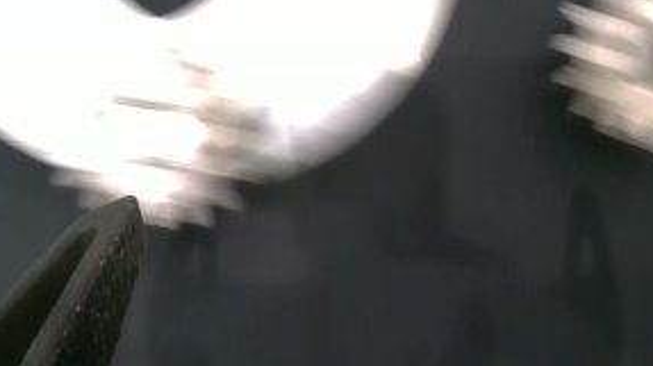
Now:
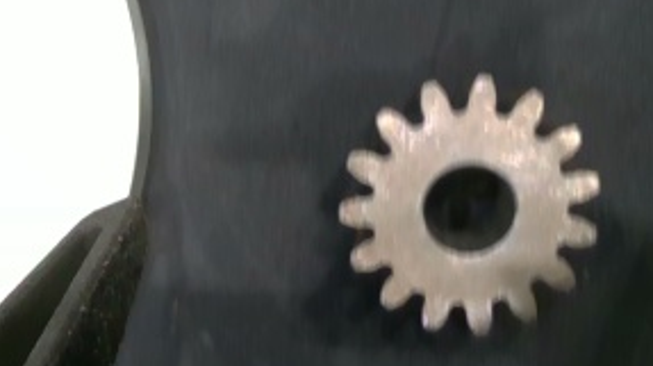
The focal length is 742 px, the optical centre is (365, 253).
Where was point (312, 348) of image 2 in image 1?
[487, 173]
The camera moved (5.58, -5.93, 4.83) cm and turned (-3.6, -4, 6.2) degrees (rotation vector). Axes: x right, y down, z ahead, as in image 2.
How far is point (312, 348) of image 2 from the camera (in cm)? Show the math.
Same point in image 1: (487, 173)
Lens distortion: small
Without the rotation = (487, 173) rotated by (3.6, 4, -6.2) degrees = (530, 108)
Parallax in y = 108 - 348 = -240 px
Pixels from centre = 108 - 253 = -145 px
Depth = (focal length * move down - pixels from centre * move ahead) / parallax = (742 * (-5.93) - (-145) * 4.83) / (-240) = (-4400.06 - (-700.35)) / (-240) = -3699.71 / (-240) = 15.4 cm
